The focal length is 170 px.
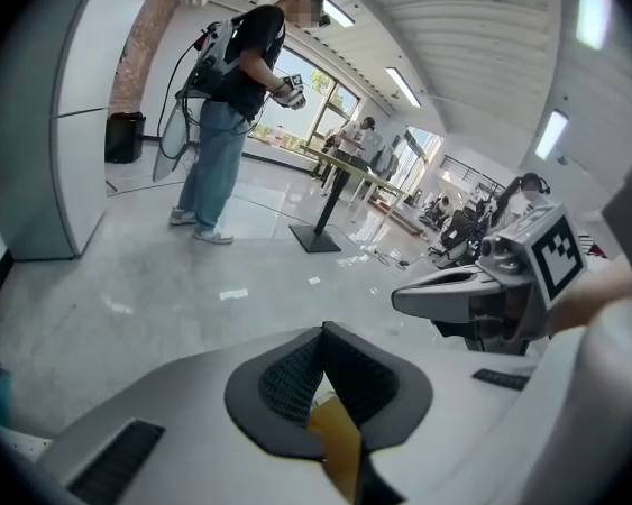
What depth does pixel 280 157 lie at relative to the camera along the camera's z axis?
3.471 meters

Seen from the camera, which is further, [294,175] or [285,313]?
[294,175]

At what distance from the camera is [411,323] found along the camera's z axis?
114.4 cm

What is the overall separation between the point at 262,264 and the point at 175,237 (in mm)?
566

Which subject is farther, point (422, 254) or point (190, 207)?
point (422, 254)

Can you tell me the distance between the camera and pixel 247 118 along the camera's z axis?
2.077ft

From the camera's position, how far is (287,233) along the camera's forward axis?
4.677 feet

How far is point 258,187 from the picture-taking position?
6.494 ft

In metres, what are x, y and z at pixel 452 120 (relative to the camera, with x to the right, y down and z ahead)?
(3.028, -2.899, 2.462)

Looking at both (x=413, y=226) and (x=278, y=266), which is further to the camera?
(x=413, y=226)

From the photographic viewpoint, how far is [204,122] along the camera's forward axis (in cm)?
57.5

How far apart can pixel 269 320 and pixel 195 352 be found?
348 mm

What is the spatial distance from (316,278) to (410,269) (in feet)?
4.626

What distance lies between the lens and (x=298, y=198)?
2.263 metres

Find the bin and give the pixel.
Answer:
(337,440)

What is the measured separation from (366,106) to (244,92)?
461.1 cm

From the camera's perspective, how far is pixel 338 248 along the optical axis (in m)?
1.545

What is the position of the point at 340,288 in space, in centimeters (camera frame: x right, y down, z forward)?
(17.0, 25.4, 115.2)
